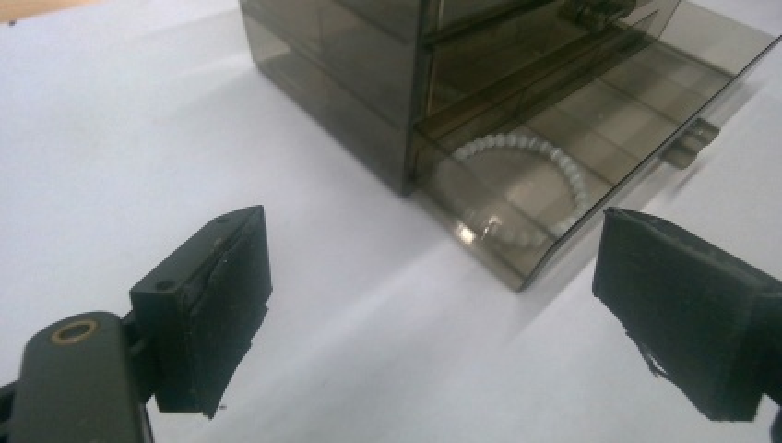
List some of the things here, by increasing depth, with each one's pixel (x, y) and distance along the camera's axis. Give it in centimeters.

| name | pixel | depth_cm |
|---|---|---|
| white beaded bracelet | [561, 161] | 18.8 |
| transparent gray drawer box | [515, 122] | 20.5 |

